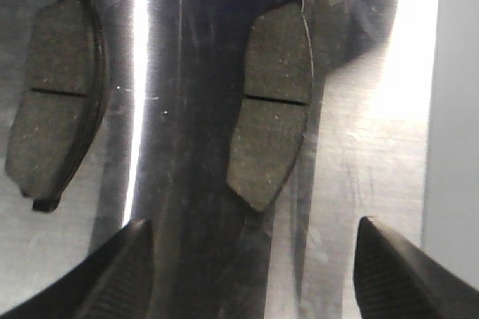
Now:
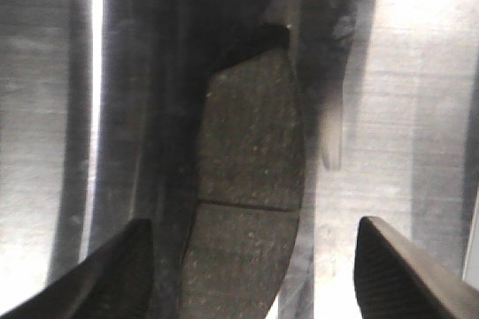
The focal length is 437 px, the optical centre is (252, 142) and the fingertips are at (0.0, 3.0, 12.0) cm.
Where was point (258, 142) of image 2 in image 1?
[282, 57]
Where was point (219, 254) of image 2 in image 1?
[255, 130]
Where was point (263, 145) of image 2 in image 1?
[285, 58]
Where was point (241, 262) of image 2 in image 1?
[269, 136]
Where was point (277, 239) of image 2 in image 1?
[293, 120]
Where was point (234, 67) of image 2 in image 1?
[269, 12]
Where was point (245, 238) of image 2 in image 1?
[273, 119]
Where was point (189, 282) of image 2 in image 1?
[235, 150]
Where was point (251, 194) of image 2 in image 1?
[277, 90]
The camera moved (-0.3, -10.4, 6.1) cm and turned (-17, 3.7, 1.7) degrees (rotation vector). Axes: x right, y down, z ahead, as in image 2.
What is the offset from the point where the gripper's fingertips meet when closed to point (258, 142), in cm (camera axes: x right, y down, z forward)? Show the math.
Same point in image 1: (282, 57)
Lens distortion: small
Corrected for the turn = (282, 57) rotated by (17, -3.7, -1.7) degrees = (250, -91)
Disparity in y = -91 - 142 = -233 px
Pixels from centre = -91 - 142 = -233 px
Depth = (focal length × move down - pixels from centre × move ahead) / disparity = (437 × (-10.4) - (-233) × 6.1) / (-233) = (-4544.8 - (-1421.3)) / (-233) = -3123.5 / (-233) = 13.4 cm
Right of the camera = (x - centre x) × depth / focal length = (258 - 252) × 13.4 / 437 = 0.2 cm
Down from the camera = (y - centre y) × depth / focal length = (142 - 142) × 13.4 / 437 = 0.0 cm
From the fingertips = (right, down, depth) - fingertips = (0.2, 0.0, 13.4) - (0.0, 3.0, 12.0) = (0.2, -3.0, 1.4) cm
If I closed now, would that point be between the fingertips? no
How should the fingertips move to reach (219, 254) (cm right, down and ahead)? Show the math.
Same point in image 1: (255, 130)
Lens distortion: small
Corrected for the turn = (255, 130) rotated by (17, -3.7, -1.7) degrees = (224, -5)
Disparity in y = -5 - 254 = -259 px
Pixels from centre = -5 - 142 = -147 px
Depth = (focal length × move down - pixels from centre × move ahead) / disparity = (437 × (-10.4) - (-147) × 6.1) / (-259) = (-4544.8 - (-896.7)) / (-259) = -3648.1 / (-259) = 14.1 cm
Right of the camera = (x - centre x) × depth / focal length = (219 - 252) × 14.1 / 437 = -1.1 cm
Down from the camera = (y - centre y) × depth / focal length = (254 - 142) × 14.1 / 437 = 3.6 cm
From the fingertips = (right, down, depth) - fingertips = (-1.1, 3.6, 14.1) - (0.0, 3.0, 12.0) = (-1.1, 0.6, 2.1) cm
If I closed now, would that point be between the fingertips? no
